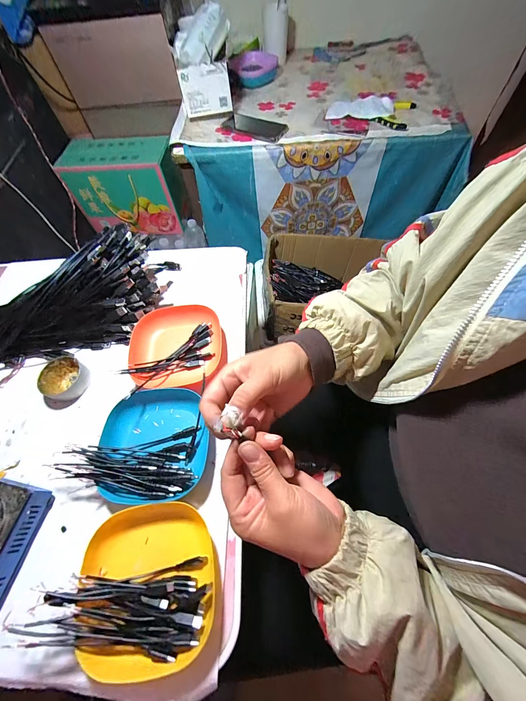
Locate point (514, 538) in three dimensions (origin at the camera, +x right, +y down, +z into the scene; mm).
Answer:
(161, 121, 178)

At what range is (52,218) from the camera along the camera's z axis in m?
0.80

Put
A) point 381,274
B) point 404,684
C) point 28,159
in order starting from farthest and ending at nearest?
point 28,159, point 381,274, point 404,684

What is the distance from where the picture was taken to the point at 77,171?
0.80 meters

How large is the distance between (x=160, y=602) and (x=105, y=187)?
1.00 m

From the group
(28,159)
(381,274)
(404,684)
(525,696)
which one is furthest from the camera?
(28,159)

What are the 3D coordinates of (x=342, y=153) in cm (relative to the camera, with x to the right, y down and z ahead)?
(19.3, -47.7, 67.3)

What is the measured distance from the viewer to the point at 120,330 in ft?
1.45

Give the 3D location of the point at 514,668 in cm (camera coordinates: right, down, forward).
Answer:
(15.7, 19.8, 17.2)

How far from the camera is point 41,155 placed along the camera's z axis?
2.543 feet

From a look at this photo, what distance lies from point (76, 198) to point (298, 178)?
2.272 feet

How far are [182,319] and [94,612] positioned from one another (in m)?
0.36

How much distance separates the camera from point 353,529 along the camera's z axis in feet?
0.73

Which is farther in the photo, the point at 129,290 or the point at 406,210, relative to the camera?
the point at 406,210

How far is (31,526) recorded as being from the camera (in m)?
0.33

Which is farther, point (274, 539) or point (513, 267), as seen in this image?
point (274, 539)

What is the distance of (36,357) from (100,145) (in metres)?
0.76

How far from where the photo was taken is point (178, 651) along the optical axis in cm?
26.4

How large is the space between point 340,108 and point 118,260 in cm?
67.2

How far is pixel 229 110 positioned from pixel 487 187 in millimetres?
727

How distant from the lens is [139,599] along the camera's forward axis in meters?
0.29

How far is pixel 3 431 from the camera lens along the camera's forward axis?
405 millimetres

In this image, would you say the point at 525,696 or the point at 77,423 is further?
the point at 77,423
